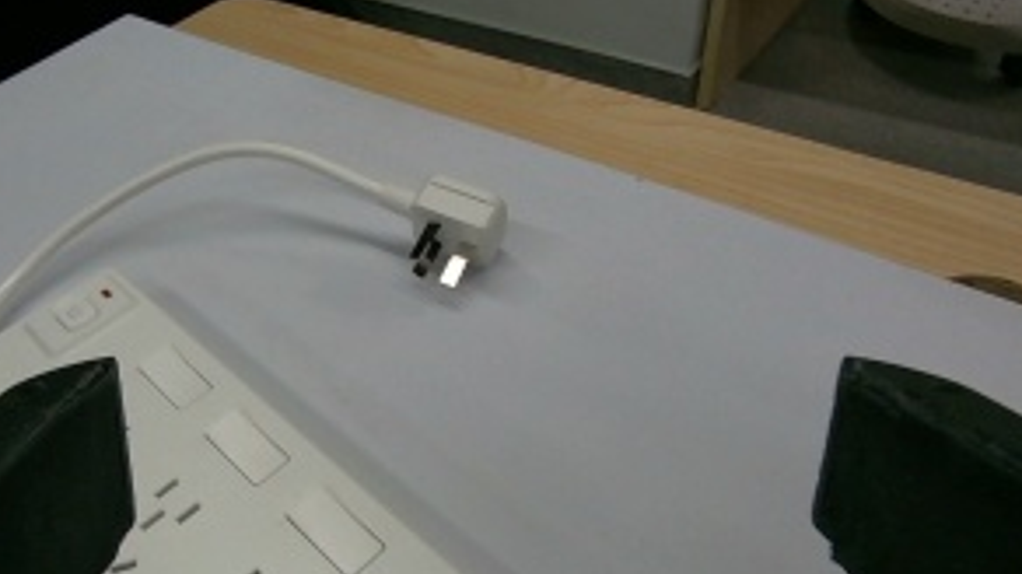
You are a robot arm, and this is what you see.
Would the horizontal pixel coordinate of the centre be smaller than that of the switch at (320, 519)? no
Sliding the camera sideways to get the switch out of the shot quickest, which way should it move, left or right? right
